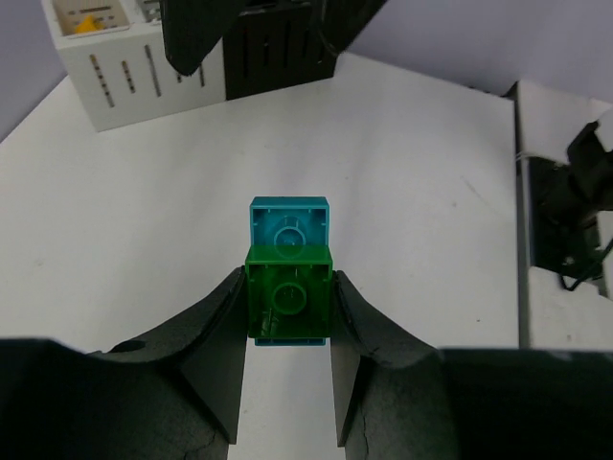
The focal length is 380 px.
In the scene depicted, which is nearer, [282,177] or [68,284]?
[68,284]

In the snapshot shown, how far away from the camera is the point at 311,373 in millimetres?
393

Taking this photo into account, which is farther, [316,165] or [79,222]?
[316,165]

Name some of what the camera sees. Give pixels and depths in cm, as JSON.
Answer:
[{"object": "white bin", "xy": [110, 72], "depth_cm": 45.3}, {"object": "teal brick", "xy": [288, 227], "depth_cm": 14.8}, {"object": "green brick", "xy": [288, 298], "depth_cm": 13.9}, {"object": "black bin", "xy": [279, 53], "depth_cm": 54.0}, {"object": "yellow brick", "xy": [89, 21], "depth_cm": 46.6}]

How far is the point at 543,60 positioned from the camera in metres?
0.64

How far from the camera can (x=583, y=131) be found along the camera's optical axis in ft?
1.46

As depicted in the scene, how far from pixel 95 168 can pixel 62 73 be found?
197 mm

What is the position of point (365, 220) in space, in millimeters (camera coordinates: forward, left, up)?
(496, -79, 15)

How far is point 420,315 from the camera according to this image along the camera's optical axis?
1.443ft

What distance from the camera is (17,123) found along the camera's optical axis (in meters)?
0.51

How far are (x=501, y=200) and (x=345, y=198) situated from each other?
9.26 inches

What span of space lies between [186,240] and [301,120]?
25.7 cm

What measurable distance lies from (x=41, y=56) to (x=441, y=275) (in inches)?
24.30

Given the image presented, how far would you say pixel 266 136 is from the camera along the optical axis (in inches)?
21.55

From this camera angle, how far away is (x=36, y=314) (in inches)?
15.21

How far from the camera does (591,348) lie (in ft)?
1.45

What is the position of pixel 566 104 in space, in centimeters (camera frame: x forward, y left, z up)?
(66.3, -46.7, 22.8)

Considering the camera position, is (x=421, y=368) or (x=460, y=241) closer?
(x=421, y=368)
